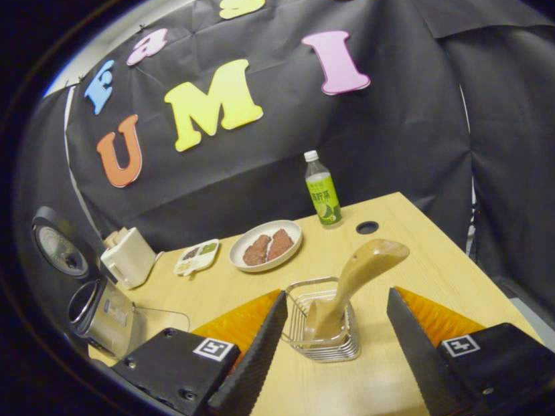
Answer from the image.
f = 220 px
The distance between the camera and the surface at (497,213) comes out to 49.3 cm.
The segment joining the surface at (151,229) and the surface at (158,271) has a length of 27.0 cm.
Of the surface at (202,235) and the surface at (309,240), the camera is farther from the surface at (202,235).
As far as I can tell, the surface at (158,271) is 67.1 cm from the camera.
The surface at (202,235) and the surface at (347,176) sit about 62.1 cm from each other.
